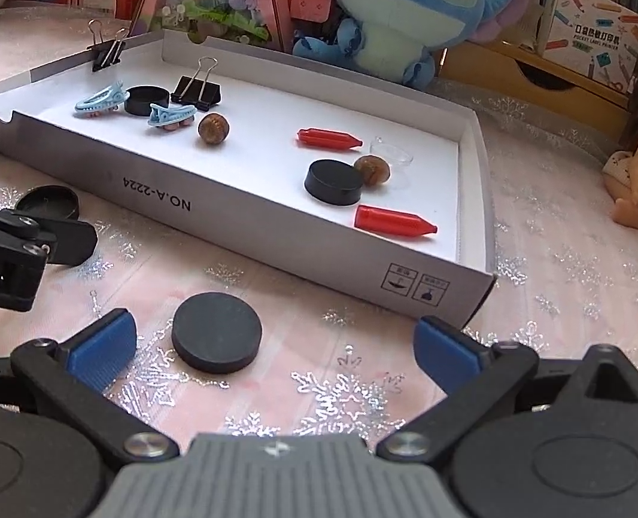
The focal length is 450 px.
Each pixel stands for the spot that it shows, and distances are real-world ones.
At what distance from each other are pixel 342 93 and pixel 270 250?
220 mm

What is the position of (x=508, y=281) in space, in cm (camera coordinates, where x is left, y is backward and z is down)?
(-10.4, -22.9, 1.4)

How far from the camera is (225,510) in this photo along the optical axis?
0.155 ft

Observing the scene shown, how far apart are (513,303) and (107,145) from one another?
214 millimetres

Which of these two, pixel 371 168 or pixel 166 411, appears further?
pixel 371 168

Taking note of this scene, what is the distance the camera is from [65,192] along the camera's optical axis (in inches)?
7.55

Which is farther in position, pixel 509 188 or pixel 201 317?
pixel 509 188

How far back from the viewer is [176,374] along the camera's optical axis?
146 millimetres

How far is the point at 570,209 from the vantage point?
31.7 centimetres

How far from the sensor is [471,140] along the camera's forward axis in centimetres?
31.8

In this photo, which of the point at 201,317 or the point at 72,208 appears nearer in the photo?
the point at 201,317

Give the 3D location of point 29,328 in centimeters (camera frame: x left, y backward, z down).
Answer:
(10.7, -14.0, 2.9)

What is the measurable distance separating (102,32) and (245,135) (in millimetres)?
299

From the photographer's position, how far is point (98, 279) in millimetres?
166

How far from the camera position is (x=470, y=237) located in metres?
0.226

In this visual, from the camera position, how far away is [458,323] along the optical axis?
0.186m

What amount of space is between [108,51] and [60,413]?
324mm

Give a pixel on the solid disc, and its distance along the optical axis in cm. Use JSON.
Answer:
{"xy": [216, 331], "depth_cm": 15.6}
